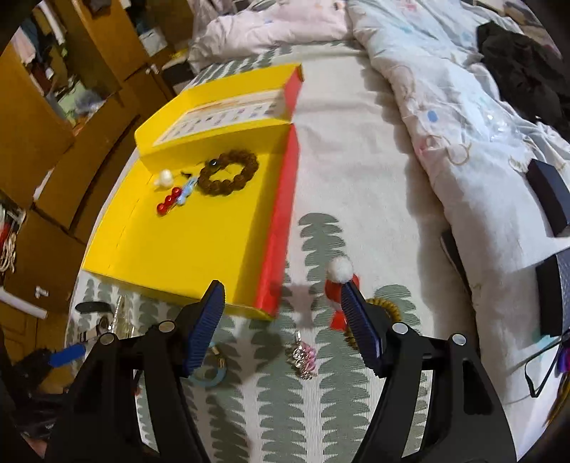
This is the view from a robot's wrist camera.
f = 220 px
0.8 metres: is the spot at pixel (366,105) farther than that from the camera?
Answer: No.
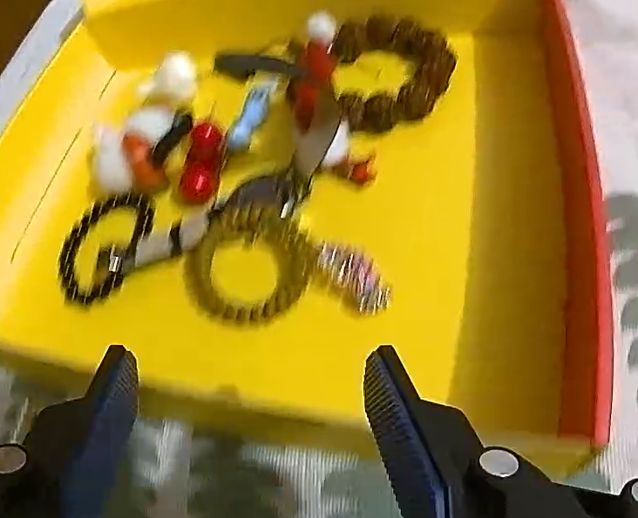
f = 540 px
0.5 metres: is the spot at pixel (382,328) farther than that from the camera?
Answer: No.
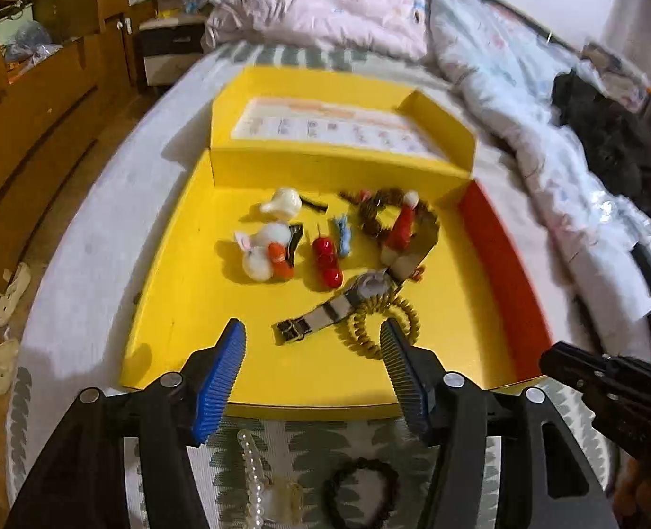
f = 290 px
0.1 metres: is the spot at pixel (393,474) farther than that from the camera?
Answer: Yes.
